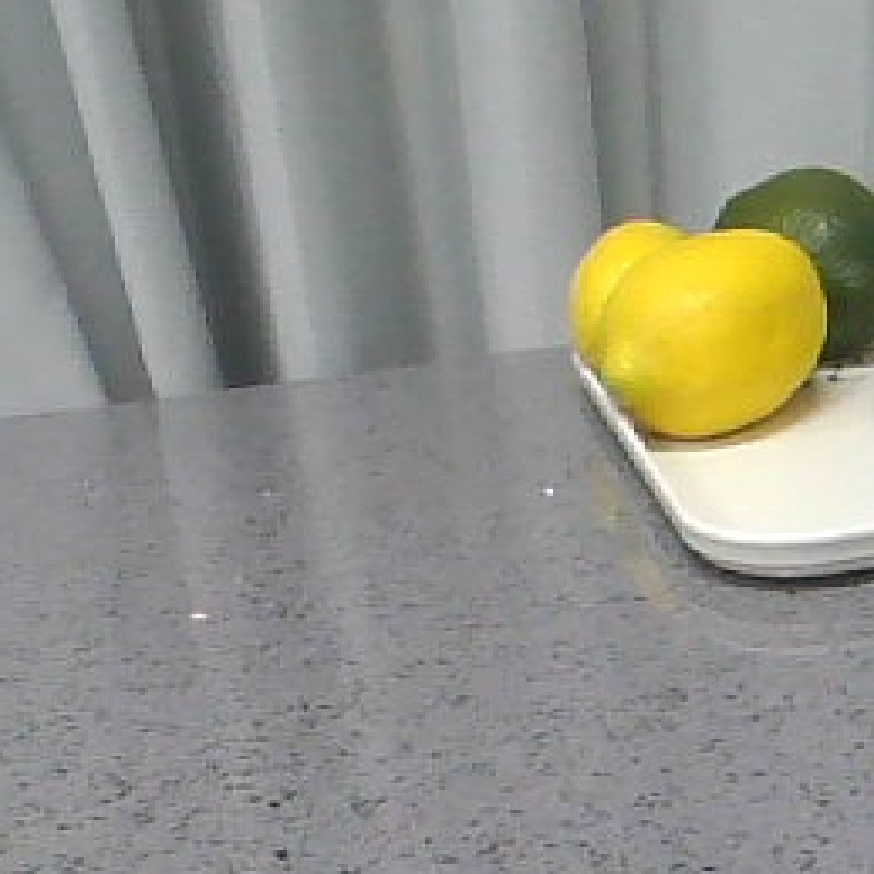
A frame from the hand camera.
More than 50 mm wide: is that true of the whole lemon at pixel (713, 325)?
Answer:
yes
